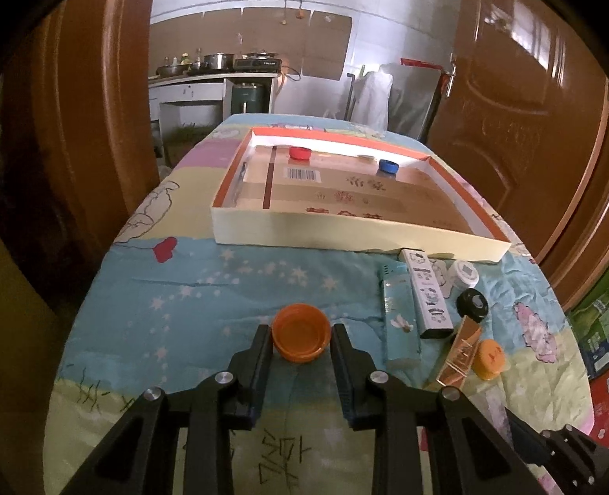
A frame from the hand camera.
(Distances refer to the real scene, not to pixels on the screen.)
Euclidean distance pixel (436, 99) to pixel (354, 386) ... 138 centimeters
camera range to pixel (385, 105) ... 123 centimeters
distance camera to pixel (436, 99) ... 95 centimeters
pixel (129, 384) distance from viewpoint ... 9 centimeters
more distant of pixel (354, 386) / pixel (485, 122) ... pixel (485, 122)
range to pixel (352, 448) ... 9 centimeters
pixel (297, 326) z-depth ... 12 centimeters
